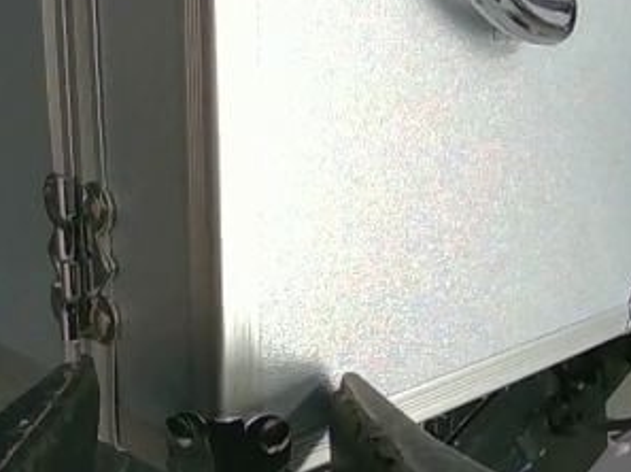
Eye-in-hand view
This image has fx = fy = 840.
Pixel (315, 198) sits 5.7in from the camera.
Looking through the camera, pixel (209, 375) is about 5.3in away.
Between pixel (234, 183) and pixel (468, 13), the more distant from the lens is pixel (468, 13).
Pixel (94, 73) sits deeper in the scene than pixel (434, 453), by 1.7in.
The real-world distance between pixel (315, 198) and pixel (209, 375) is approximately 1.4in.
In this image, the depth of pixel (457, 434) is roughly 19.0in.
